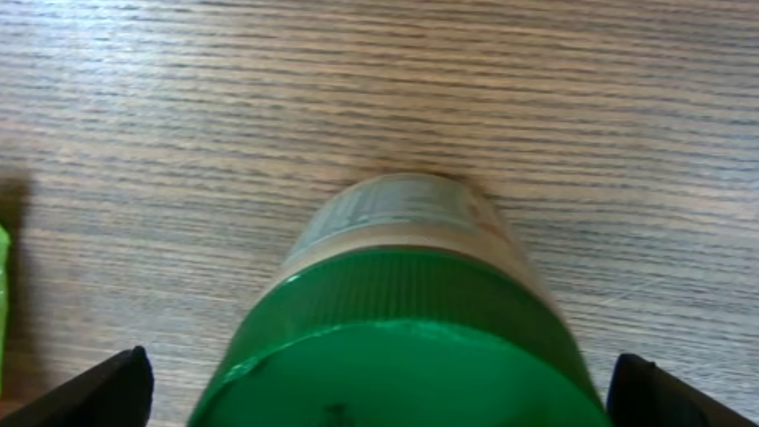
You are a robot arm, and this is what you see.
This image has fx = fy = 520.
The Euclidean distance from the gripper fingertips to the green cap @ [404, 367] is 34 mm.
